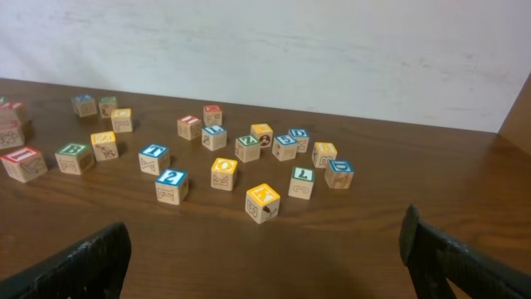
quick check: the big red-framed cube at 188,124 left or right of the tool tip
=> left
Quick check: fingertips to the big red-framed cube at 188,124, along the approach axis, how far? Roughly is fine.
=> about 35 cm
To get my fingers lined up with the block at 25,164, which way and how far do I move sideways? Roughly is fine.
=> left by 29 cm
Moving forward 10 cm along where it's aimed, does the hand stay short of the block at 25,164? Yes or no?
=> yes
